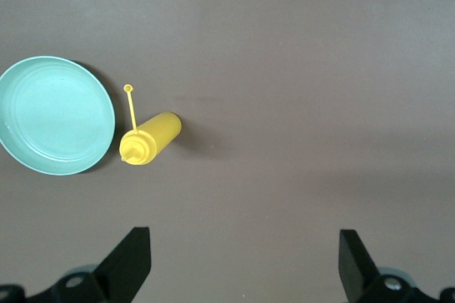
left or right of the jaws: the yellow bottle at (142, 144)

left

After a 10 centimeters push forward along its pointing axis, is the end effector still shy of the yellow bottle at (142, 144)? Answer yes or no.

yes

